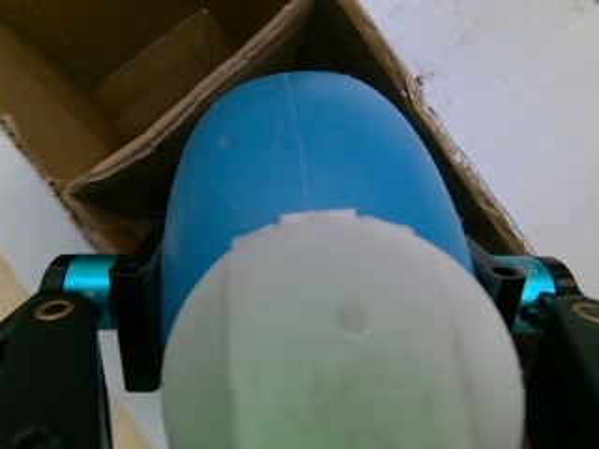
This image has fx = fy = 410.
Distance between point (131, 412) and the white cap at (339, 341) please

About 27.0 cm, straight-line.

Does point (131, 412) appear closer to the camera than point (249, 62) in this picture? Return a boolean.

false

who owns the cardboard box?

Can't tell from the photo.

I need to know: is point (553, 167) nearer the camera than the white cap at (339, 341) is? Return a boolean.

false

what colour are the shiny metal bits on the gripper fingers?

They're a bright teal blue.

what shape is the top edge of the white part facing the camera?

Rounded, like an arc.

